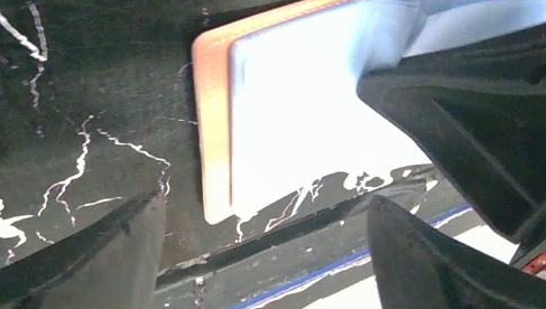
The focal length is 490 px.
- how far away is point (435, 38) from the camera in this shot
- Around 0.191 m
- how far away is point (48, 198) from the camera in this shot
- Around 0.169 m
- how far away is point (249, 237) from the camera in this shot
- Around 0.267 m
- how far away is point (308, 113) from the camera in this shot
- Around 0.195 m
